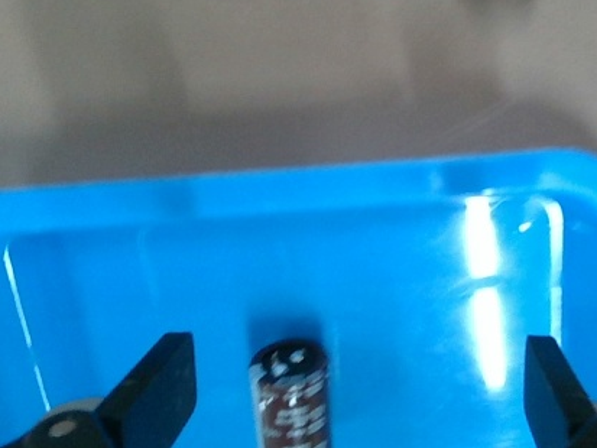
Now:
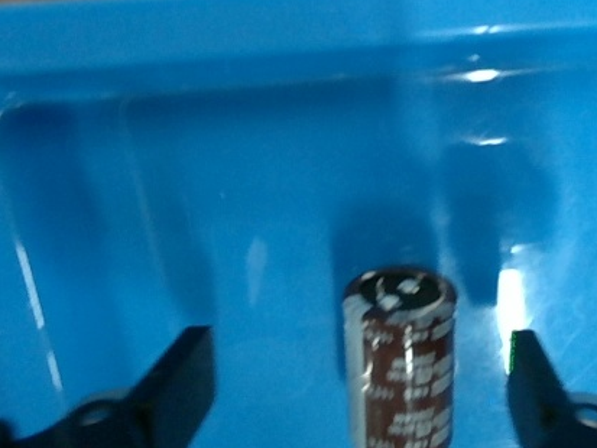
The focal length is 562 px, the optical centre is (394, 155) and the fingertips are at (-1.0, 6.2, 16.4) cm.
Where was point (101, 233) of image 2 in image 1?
[82, 305]
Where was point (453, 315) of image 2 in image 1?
[325, 377]
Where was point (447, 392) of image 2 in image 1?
[322, 430]
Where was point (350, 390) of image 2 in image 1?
[255, 429]
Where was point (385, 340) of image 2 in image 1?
[272, 398]
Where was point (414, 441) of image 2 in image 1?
out of view
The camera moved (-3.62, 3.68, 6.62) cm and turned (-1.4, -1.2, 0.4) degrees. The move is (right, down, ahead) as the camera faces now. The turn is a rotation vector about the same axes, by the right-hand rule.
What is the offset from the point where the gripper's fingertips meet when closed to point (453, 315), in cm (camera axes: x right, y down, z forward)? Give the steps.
In image 1: (325, 377)
Lens distortion: small
With the camera's turn undone = (325, 377) rotated by (1.4, 1.2, -0.4) degrees = (339, 361)
Parallax in x = 339 − 453 = -114 px
Pixels from centre = 339 − 394 = -55 px
Depth = (focal length × move right − pixels from centre × move ahead) / parallax = (562 × (-3.62) − (-55) × 6.62) / (-114) = (-2034.44 − (-364.1)) / (-114) = -1670.34 / (-114) = 14.7 cm
Right of the camera = (x − centre x) × depth / focal length = (453 − 394) × 14.7 / 562 = 1.5 cm
Down from the camera = (y − centre y) × depth / focal length = (315 − 155) × 14.7 / 562 = 4.2 cm
Offset = (right, down, depth) − fingertips = (1.5, 4.2, 14.7) − (-1.0, 6.2, 16.4) = (2.5, -2.0, -1.7) cm
Would closing now pinch that exact spot? no
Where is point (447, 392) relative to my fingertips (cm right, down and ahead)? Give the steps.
In image 1: (322, 430)
Lens distortion: small
With the camera's turn undone = (322, 430) rotated by (1.4, 1.2, -0.4) degrees = (337, 413)
Parallax in x = 337 − 447 = -110 px
Pixels from centre = 337 − 394 = -57 px
Depth = (focal length × move right − pixels from centre × move ahead) / parallax = (562 × (-3.62) − (-57) × 6.62) / (-110) = (-2034.44 − (-377.34)) / (-110) = -1657.1 / (-110) = 15.1 cm
Right of the camera = (x − centre x) × depth / focal length = (447 − 394) × 15.1 / 562 = 1.4 cm
Down from the camera = (y − centre y) × depth / focal length = (392 − 155) × 15.1 / 562 = 6.4 cm
Offset = (right, down, depth) − fingertips = (1.4, 6.4, 15.1) − (-1.0, 6.2, 16.4) = (2.4, 0.2, -1.3) cm
Would closing now pinch that exact spot? maybe
